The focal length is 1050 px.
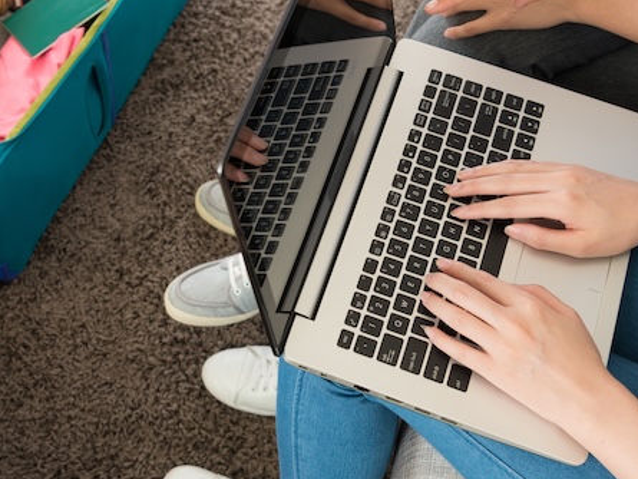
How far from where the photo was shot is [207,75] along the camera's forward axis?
1646 millimetres

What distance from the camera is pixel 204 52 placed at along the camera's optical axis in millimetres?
1668

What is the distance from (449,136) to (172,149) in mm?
637

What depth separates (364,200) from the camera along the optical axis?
3.27ft

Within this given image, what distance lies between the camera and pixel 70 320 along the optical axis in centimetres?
142

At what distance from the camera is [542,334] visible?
0.87 m

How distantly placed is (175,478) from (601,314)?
0.58 metres

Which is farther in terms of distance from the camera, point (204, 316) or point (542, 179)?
point (204, 316)

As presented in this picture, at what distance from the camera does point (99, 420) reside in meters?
1.36

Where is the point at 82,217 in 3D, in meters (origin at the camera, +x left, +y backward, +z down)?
(0.34, -1.50, -0.03)

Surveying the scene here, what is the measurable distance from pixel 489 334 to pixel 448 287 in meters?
0.06

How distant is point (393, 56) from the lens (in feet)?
3.54

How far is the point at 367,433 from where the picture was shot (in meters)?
1.00

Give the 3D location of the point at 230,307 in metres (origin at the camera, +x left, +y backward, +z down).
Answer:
(0.12, -1.41, 0.09)

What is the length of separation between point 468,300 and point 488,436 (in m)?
0.11

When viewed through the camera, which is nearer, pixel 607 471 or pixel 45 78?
pixel 607 471

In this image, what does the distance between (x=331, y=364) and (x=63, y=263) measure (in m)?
0.66

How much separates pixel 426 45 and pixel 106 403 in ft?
2.11

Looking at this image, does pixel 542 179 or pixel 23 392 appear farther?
pixel 23 392

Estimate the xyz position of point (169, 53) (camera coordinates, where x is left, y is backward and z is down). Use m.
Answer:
(0.24, -1.66, -0.30)

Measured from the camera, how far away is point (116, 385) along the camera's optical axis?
1391 mm
